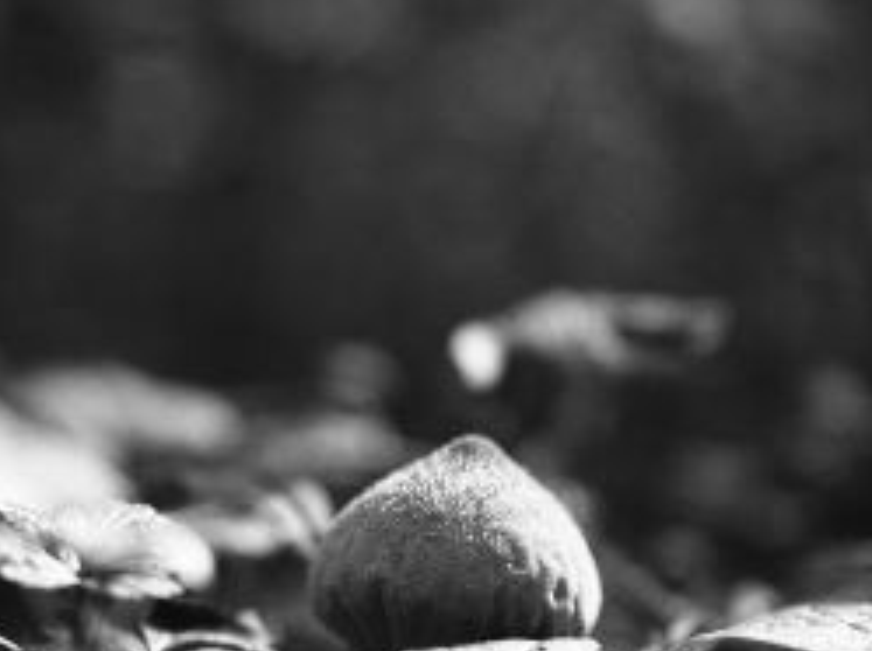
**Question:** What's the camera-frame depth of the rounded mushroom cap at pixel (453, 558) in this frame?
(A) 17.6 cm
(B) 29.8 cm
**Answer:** (B) 29.8 cm

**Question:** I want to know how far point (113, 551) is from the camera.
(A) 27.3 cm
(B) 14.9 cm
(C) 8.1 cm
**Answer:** (A) 27.3 cm

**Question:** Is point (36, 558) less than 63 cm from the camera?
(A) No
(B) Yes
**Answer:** (B) Yes

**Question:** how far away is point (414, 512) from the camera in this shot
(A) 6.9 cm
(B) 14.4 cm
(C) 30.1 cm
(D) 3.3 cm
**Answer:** (C) 30.1 cm

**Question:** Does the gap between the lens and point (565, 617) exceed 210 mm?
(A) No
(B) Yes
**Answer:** (B) Yes

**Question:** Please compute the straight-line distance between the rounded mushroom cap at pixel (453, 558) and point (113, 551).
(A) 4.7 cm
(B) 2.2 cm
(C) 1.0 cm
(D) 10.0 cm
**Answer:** (A) 4.7 cm

